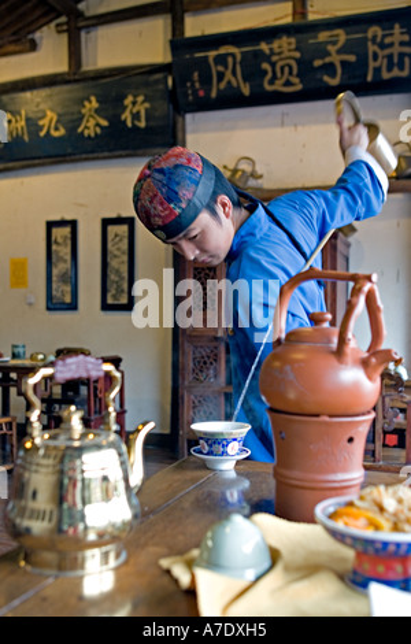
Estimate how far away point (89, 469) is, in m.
0.849
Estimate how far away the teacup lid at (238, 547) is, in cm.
79.7
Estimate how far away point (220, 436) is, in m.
1.440
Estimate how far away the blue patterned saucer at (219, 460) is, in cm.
144.3
